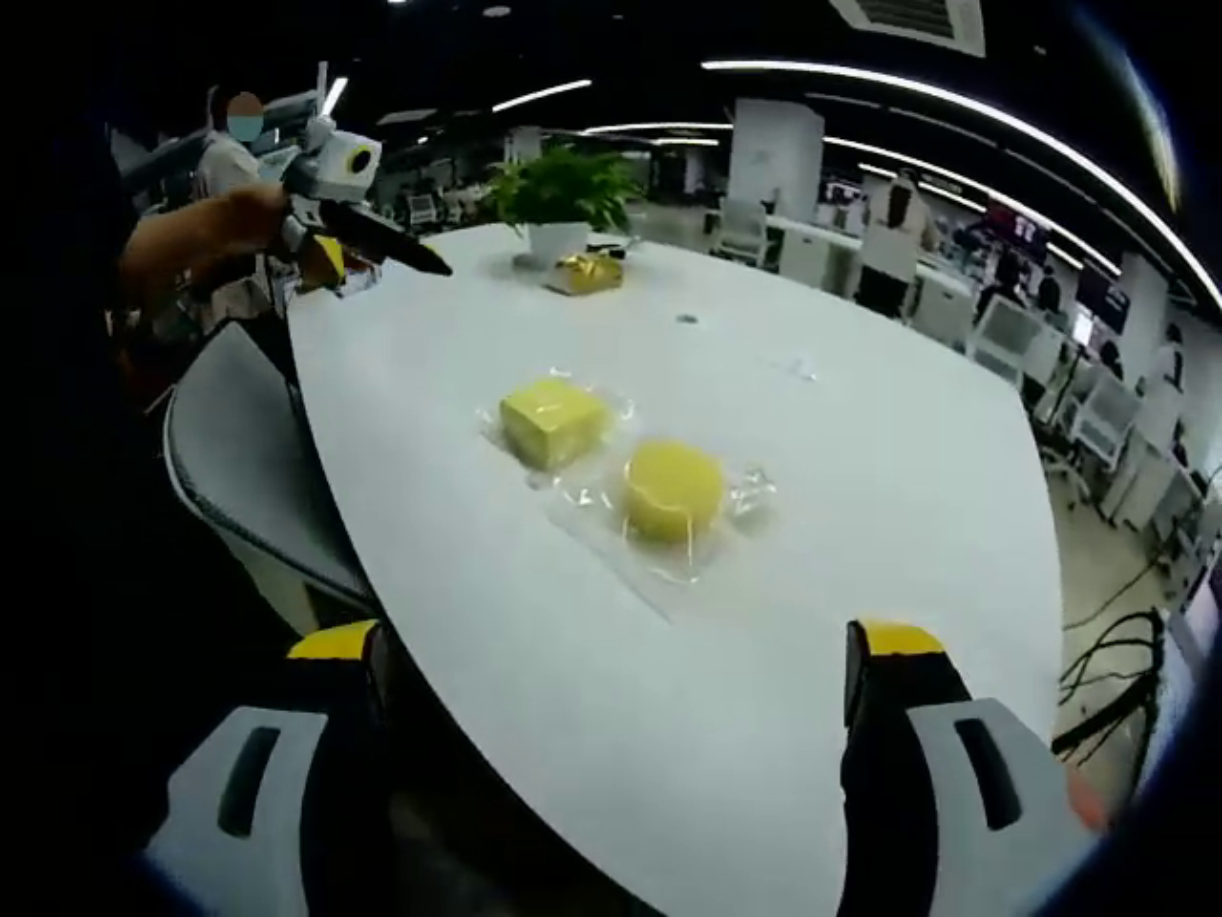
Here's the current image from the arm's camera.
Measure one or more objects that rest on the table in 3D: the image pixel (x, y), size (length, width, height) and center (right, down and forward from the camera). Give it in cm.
yellow round sponge: [674, 490]; [7.3, 6.4, 4.2]; [4.8, 2.9, 31.3] cm

